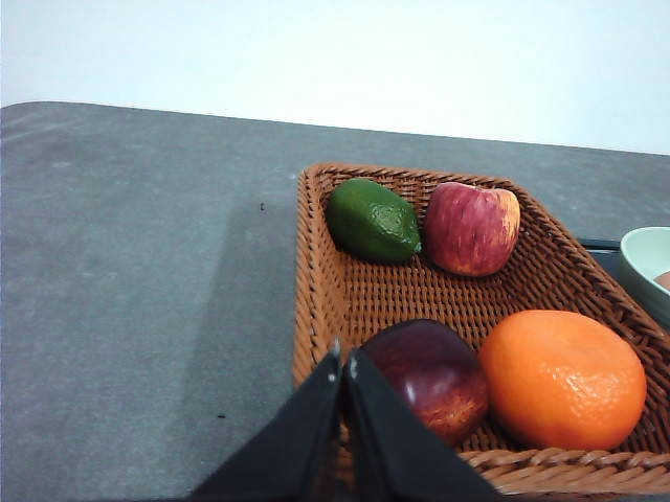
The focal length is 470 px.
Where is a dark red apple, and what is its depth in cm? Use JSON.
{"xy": [426, 363], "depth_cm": 20.6}
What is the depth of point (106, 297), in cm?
32.4
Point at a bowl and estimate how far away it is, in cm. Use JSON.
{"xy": [645, 246], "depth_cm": 37.9}
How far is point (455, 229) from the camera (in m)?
0.342
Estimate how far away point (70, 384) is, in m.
0.260
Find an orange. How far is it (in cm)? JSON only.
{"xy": [566, 381], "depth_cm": 21.2}
